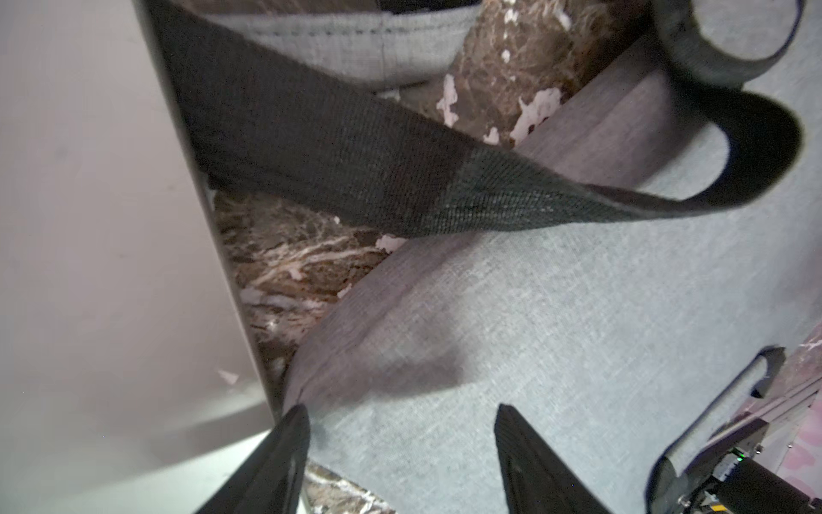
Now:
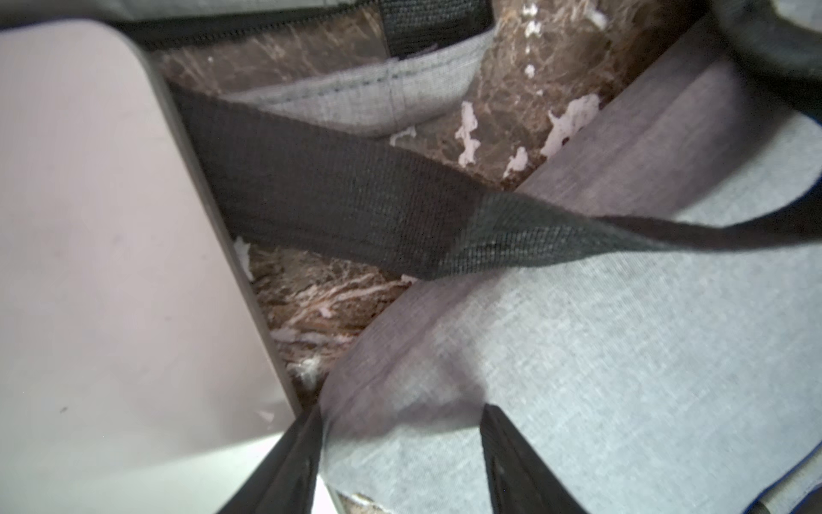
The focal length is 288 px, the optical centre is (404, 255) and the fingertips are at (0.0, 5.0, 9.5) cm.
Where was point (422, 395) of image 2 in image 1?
[397, 360]
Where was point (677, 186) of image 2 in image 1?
[620, 175]
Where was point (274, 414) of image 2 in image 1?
[237, 376]
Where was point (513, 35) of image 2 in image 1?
[494, 18]
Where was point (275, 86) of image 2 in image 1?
[263, 16]
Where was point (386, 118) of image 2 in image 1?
[376, 73]
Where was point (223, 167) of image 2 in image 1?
[200, 93]
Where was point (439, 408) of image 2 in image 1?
[412, 373]
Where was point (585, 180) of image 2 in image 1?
[548, 164]
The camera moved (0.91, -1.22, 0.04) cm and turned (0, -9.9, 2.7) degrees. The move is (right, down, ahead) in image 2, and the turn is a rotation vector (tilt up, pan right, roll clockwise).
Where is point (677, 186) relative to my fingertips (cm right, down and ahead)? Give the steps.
Match in image 1: (620, 175)
Lens distortion: small
Without the rotation = (620, 175) rotated by (0, 9.9, -2.7) degrees = (705, 149)
Parallax in y = 149 − 186 = -37 px
Pixels from centre = 149 − 255 = -106 px
Depth = (focal length × move down − pixels from centre × move ahead) / parallax = (288 × (-1.22) − (-106) × 0.04) / (-37) = (-351.36 − (-4.24)) / (-37) = -347.12 / (-37) = 9.4 cm
Right of the camera ≈ 9.0 cm
Down from the camera ≈ -2.1 cm
Offset = (right, down, depth) − fingertips = (9.0, -2.1, 9.4) − (0.0, 5.0, 9.5) = (9.0, -7.1, -0.1) cm
Between the fingers? no
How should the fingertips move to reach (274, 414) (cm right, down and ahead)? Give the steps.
Match in image 1: (237, 376)
Lens distortion: small
Without the rotation = (237, 376) rotated by (0, 9.9, -2.7) degrees = (303, 373)
Parallax in y = 373 − 414 = -41 px
Pixels from centre = 373 − 255 = 118 px
Depth = (focal length × move down − pixels from centre × move ahead) / parallax = (288 × (-1.22) − 118 × 0.04) / (-41) = (-351.36 − 4.72) / (-41) = -356.08 / (-41) = 8.7 cm
Right of the camera ≈ -3.9 cm
Down from the camera ≈ 4.5 cm
Offset = (right, down, depth) − fingertips = (-3.9, 4.5, 8.7) − (0.0, 5.0, 9.5) = (-3.9, -0.5, -0.8) cm
Between the fingers? maybe
